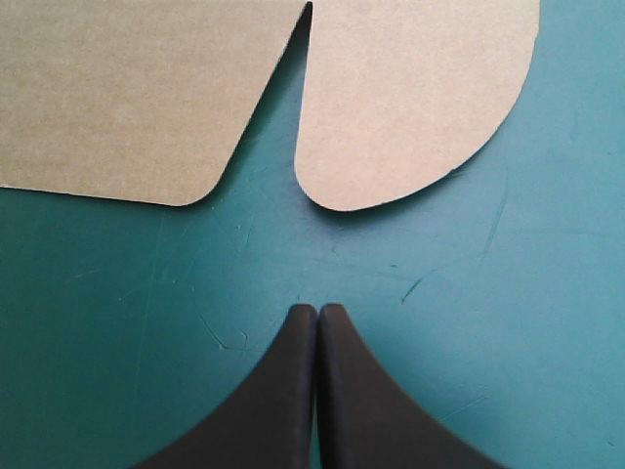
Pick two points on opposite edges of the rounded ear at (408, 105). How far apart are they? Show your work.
Real size ≈ 8.7 cm
Endpoints: (303, 105), (512, 105)
Size in the image = 512 - 303 = 209 px
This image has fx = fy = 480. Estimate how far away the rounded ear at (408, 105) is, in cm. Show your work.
Distance from the camera = focal length × real size / size in the image = 480 × 8.7 / 209 = 20.0 cm
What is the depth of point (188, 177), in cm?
21.5
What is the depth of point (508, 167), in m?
0.198
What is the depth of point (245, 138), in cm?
21.8
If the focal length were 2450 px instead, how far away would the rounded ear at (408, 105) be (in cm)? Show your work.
Distance from the camera = focal length × real size / size in the image = 2450 × 8.7 / 209 = 102.0 cm
